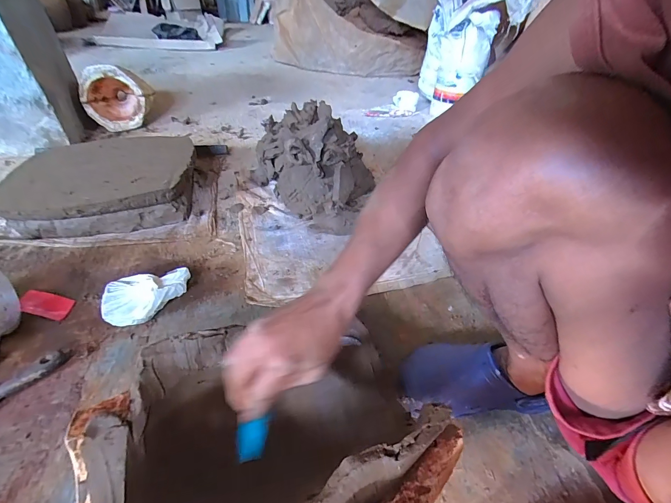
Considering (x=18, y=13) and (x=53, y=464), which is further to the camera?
(x=18, y=13)

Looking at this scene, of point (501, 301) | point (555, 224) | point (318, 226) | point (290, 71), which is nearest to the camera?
point (555, 224)

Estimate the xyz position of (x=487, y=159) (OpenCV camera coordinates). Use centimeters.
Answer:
(8.4, -5.1, 17.9)

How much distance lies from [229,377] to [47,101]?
1164mm

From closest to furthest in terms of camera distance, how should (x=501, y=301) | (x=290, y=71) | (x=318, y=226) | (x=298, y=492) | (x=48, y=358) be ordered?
1. (x=501, y=301)
2. (x=298, y=492)
3. (x=48, y=358)
4. (x=318, y=226)
5. (x=290, y=71)

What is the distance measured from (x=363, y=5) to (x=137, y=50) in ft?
5.31

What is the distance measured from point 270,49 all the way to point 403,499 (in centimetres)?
273.5

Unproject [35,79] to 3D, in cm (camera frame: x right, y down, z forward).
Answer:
(-86.4, -49.5, 93.5)

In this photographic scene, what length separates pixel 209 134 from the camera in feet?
3.93

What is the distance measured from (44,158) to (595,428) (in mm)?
1148

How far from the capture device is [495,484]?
0.42m

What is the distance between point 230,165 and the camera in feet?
3.35

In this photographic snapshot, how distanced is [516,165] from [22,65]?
4.313 ft

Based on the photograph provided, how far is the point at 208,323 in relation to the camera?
58.4 centimetres

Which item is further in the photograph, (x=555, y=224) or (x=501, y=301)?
(x=501, y=301)

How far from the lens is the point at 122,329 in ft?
1.84

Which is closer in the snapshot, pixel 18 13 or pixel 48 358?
pixel 48 358

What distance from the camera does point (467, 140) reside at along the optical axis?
0.20 m

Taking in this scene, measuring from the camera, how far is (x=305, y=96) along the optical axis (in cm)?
188.9

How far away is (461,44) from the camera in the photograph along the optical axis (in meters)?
1.28

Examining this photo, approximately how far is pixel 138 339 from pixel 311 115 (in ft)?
1.99

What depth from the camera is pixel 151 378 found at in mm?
367

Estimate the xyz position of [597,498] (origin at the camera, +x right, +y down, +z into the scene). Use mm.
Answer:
(327, 308, 406)
